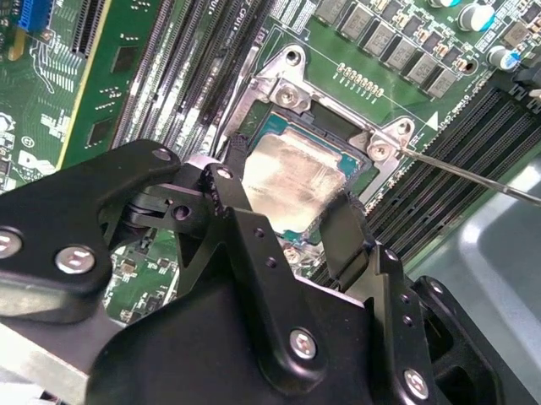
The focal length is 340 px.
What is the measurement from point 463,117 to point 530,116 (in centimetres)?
2.6

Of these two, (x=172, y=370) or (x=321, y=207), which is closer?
(x=172, y=370)

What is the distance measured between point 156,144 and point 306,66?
6.5 centimetres

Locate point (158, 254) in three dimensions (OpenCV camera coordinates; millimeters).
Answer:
(-60, 29, 182)

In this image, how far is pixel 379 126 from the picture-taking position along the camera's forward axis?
0.142 m

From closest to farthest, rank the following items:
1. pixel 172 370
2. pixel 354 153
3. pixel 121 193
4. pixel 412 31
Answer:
pixel 172 370 → pixel 121 193 → pixel 412 31 → pixel 354 153

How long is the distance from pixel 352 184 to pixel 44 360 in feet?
0.424

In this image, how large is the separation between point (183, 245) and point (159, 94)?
6.5 cm

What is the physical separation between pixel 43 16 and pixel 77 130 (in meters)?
0.045

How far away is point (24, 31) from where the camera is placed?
0.380 ft

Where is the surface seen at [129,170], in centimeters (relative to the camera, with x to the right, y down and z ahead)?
(-3.7, -0.8, 8.8)

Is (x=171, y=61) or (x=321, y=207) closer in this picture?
(x=171, y=61)

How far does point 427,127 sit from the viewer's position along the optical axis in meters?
0.143

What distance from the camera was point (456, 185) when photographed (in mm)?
156

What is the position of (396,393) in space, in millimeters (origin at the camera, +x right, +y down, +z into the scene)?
(25, 37, 64)

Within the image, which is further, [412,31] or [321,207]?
[321,207]

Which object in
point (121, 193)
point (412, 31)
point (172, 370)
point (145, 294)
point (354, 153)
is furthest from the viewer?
point (145, 294)

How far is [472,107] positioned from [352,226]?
0.072 m

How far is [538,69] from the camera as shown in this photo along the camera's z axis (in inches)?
4.49

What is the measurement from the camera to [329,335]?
0.076 m

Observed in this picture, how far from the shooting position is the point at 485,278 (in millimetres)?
152

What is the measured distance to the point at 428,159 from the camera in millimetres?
141

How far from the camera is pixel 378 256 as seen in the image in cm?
11.3
